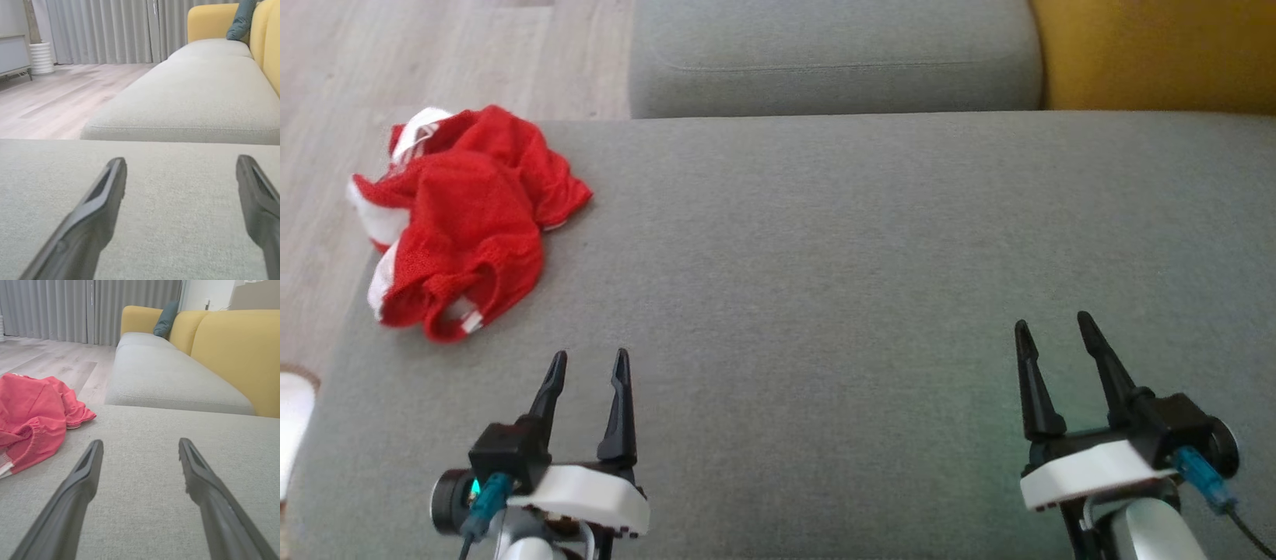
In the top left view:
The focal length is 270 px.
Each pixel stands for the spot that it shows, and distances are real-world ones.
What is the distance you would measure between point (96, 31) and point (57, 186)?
13.030 feet

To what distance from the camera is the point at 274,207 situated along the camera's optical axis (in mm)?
77

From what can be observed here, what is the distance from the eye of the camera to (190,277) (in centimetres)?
21.5

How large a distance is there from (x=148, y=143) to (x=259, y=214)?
40.8 cm

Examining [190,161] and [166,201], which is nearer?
[166,201]

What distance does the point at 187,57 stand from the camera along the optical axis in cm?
155.6

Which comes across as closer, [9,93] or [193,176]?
[193,176]

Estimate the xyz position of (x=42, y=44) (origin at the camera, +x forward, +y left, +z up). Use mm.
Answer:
(3473, 1164, 1151)

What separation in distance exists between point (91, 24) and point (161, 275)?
4165mm

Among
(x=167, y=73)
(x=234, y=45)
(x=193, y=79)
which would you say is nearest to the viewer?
(x=193, y=79)

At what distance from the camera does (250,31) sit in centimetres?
214.8

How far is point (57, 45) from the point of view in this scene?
4.219m

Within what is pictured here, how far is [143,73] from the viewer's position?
3207mm

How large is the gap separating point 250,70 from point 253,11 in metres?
1.347

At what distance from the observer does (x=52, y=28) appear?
414.1 centimetres

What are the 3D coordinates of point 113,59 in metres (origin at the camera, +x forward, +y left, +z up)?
(4.069, 0.372, 1.164)

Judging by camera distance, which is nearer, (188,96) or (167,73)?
(188,96)

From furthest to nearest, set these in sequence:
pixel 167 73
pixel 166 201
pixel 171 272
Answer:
pixel 167 73 → pixel 166 201 → pixel 171 272

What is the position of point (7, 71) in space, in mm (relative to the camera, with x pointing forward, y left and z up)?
(2943, 1324, 689)

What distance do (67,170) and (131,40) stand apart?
3.760m

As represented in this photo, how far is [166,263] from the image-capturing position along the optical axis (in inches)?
9.09

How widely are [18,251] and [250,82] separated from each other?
86.2 cm

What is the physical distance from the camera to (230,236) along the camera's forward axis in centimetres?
24.4
